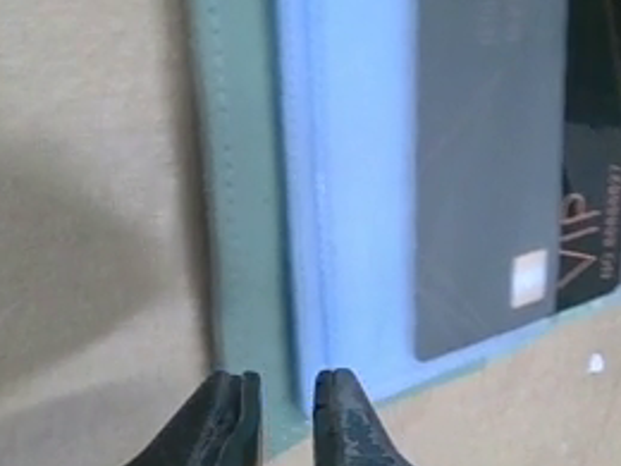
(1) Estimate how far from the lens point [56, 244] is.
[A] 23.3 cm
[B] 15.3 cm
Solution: B
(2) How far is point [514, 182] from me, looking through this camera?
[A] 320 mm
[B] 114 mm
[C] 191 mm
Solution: C
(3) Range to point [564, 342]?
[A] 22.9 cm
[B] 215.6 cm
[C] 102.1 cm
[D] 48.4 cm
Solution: A
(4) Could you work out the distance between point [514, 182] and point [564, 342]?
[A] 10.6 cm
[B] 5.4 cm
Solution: B
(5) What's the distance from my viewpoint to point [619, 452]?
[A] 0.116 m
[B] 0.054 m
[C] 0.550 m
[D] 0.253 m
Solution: D
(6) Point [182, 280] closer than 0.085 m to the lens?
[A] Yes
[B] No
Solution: B
